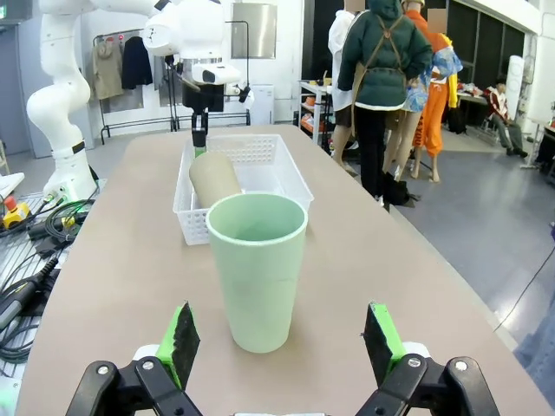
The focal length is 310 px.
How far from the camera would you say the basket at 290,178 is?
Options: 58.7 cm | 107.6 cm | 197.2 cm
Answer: 58.7 cm
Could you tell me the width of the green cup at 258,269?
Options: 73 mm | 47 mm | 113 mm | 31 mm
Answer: 73 mm
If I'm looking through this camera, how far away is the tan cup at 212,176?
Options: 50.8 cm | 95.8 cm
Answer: 50.8 cm
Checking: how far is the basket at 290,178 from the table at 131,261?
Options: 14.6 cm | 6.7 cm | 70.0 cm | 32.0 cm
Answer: 32.0 cm
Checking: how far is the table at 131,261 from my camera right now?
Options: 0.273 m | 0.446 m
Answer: 0.446 m
